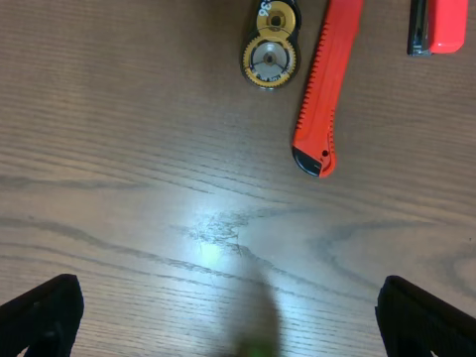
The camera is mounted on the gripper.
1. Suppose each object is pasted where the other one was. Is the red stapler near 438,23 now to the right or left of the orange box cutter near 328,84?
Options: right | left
left
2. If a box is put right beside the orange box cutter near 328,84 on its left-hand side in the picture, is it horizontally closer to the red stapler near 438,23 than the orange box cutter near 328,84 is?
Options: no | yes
no
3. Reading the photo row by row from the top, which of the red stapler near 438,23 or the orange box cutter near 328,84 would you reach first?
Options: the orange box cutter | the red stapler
the red stapler
